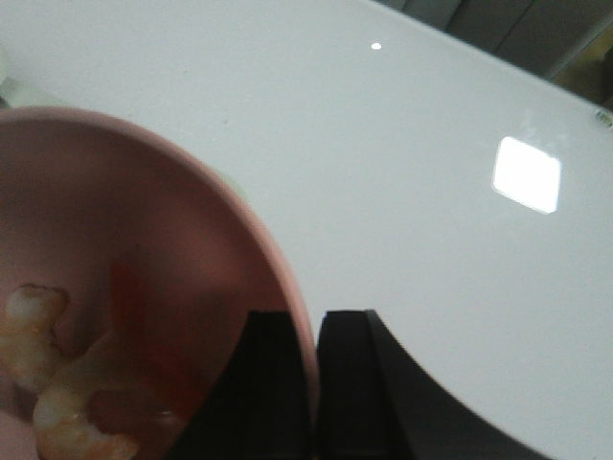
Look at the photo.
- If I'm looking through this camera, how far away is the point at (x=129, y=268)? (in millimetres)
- 157 millimetres.
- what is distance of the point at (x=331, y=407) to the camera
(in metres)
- 0.083 metres.
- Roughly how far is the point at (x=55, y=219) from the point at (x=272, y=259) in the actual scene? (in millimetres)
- 72 millimetres.
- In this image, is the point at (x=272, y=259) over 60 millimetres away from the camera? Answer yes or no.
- Yes.
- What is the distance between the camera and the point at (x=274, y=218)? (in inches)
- 17.2 inches.
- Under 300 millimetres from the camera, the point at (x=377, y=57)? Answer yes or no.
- No.
